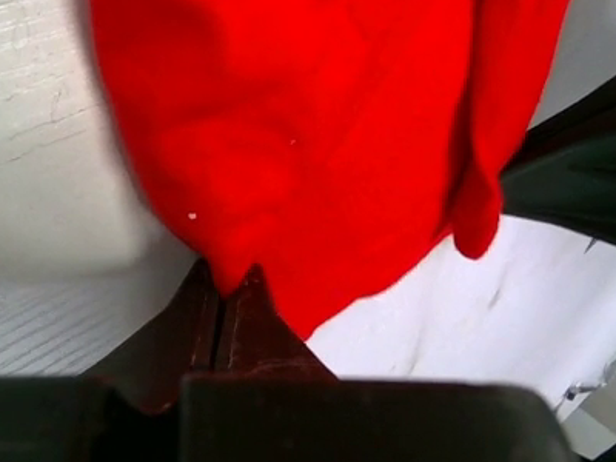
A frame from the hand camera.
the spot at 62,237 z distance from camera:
113 millimetres
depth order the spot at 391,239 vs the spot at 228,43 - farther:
the spot at 391,239
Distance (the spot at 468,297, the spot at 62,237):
222 millimetres
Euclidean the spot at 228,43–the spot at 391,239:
91 millimetres
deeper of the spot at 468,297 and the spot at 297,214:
the spot at 468,297
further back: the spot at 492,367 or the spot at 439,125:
the spot at 492,367
